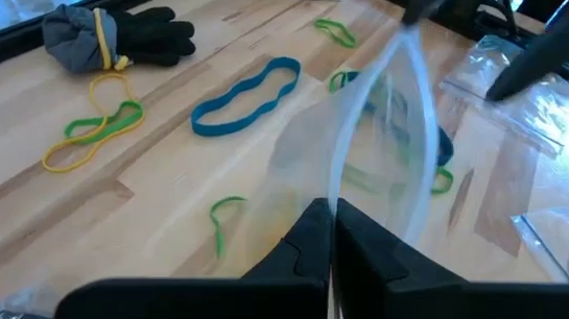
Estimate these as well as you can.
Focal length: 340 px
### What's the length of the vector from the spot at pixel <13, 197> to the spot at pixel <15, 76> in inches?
The distance is about 6.1 inches.

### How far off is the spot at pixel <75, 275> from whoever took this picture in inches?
It's 9.7 inches away.

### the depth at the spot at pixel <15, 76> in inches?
14.0 inches from the camera.

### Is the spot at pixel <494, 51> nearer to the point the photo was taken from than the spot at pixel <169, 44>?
No

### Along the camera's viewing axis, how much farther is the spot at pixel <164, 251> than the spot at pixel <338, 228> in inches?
It's 7.1 inches farther away.

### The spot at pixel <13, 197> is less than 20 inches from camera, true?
Yes

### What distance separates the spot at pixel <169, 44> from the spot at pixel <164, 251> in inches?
Roughly 9.5 inches in a straight line.

